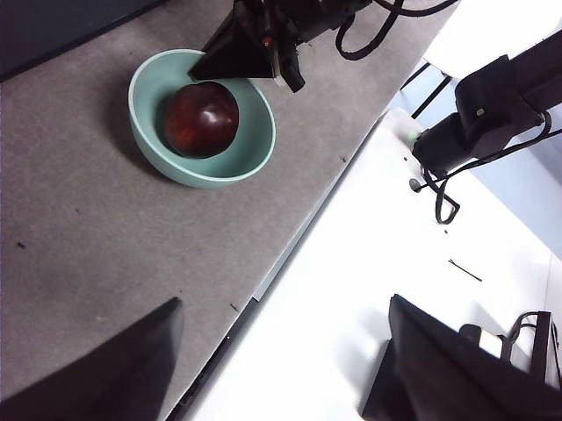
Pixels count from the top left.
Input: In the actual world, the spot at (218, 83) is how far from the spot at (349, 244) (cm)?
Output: Somewhere around 20.5 cm.
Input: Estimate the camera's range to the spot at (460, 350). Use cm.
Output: Roughly 8.7 cm.
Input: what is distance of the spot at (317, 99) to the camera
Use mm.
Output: Approximately 478 mm.
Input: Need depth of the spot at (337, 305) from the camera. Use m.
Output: Maybe 0.382 m.
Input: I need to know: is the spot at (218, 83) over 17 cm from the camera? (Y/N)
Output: Y
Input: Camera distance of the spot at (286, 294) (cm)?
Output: That's 35.9 cm.
